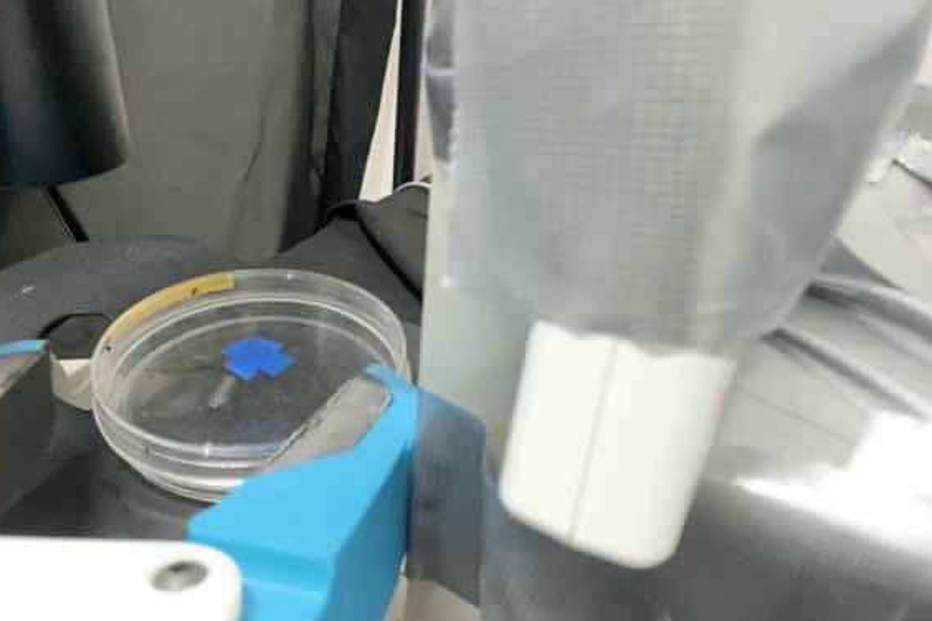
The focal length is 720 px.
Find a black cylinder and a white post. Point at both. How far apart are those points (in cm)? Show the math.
Black cylinder: pixel (9, 66), depth: about 16.3 cm
White post: pixel (612, 445), depth: about 7.8 cm
Gap in the image plane: about 13.2 cm
Depth gap = 16.3 - 7.8 = 8.5 cm
Distance = sqrt(gap in the image plane^2 + depth gap^2) = sqrt(13.2^2 + 8.5^2) = 15.7 cm
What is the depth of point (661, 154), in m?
0.068
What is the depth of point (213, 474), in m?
0.197
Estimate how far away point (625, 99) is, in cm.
6.9
